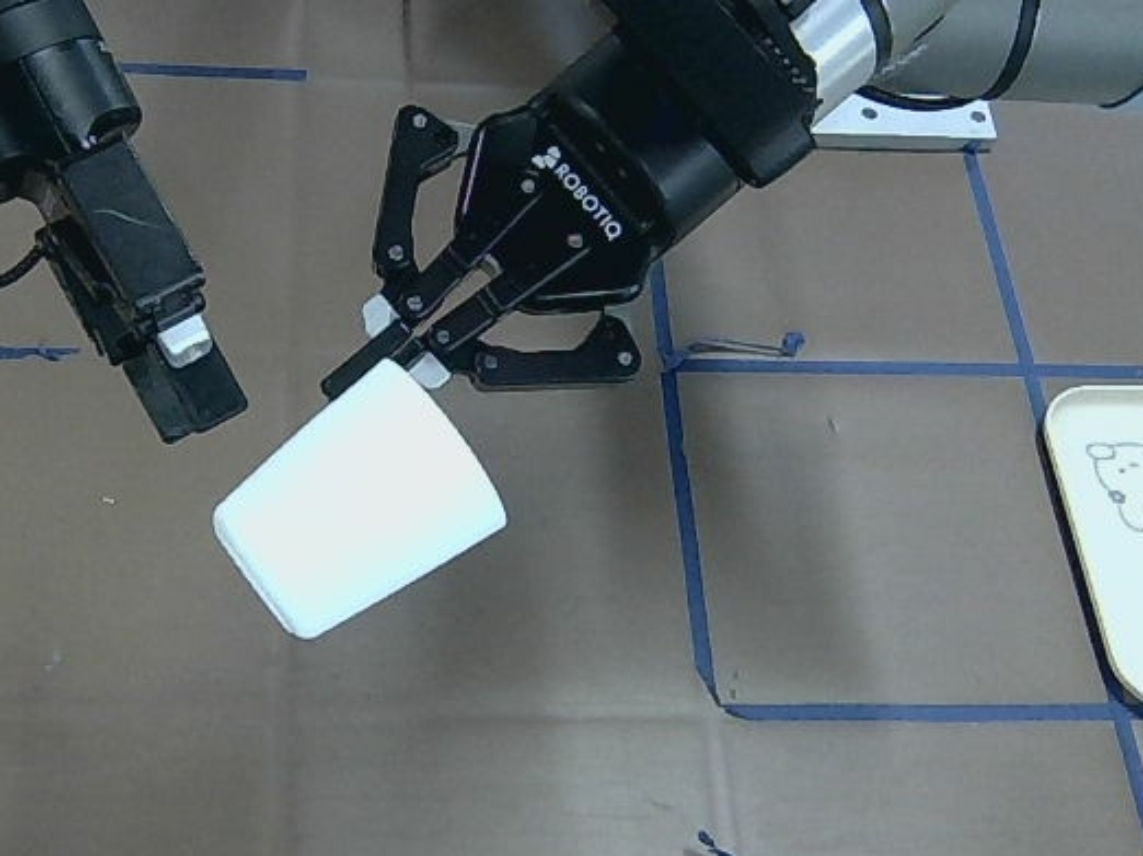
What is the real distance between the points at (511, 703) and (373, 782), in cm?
9.1
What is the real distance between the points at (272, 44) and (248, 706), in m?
0.506
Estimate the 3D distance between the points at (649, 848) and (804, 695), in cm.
13.1
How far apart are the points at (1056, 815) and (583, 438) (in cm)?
34.4
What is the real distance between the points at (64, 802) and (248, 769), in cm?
10.0
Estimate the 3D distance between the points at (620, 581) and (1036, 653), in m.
0.247
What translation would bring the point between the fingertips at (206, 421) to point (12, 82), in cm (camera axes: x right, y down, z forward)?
-6.2, -11.8, -5.2
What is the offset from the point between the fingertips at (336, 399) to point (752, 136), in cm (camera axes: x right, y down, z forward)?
13.2, -7.7, -7.6
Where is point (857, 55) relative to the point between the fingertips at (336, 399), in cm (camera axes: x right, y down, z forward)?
18.4, -12.1, -1.0
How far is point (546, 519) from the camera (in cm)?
92.1
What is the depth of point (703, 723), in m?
0.863
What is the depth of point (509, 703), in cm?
86.3
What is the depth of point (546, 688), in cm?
86.5
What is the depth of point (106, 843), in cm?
81.5
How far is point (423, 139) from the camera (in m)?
0.542
